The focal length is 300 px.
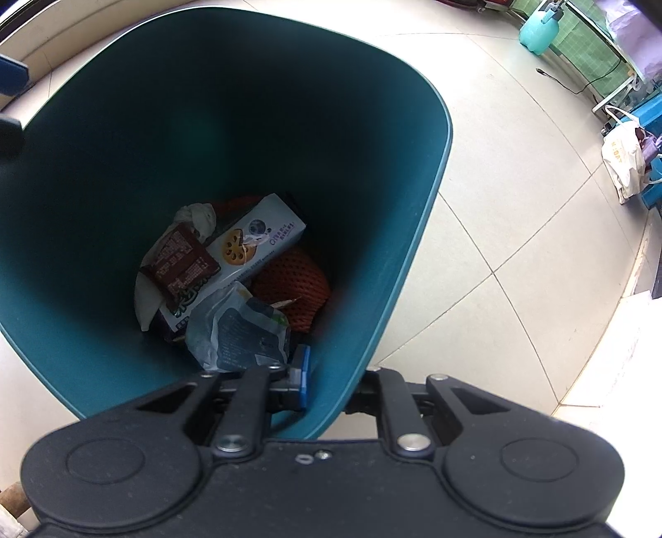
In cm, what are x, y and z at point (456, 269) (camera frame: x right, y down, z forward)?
(16.5, -1.1, 39.3)

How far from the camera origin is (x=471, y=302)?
0.382 meters

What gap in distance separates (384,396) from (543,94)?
94.6cm

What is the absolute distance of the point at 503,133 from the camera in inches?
19.73

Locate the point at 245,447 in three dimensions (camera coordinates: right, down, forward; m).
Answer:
(-0.017, 0.034, 0.054)

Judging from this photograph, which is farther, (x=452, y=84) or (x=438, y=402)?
(x=452, y=84)

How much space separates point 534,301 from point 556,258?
11.2 centimetres

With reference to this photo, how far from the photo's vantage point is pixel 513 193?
45.9cm

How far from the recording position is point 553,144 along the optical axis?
0.534 m

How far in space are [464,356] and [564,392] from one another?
22.5 centimetres

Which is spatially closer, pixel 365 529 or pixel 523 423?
pixel 365 529

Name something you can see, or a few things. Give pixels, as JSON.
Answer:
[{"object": "grey-blue pouch", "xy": [240, 331]}, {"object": "white snack box", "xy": [244, 253]}, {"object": "brown wrapper", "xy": [182, 261]}]

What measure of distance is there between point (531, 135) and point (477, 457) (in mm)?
707

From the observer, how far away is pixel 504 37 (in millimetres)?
671

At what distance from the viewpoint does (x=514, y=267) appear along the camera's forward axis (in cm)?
41.2

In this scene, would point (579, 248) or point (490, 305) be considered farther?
point (579, 248)

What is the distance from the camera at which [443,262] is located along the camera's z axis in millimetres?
393

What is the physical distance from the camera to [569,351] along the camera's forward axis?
0.393 meters
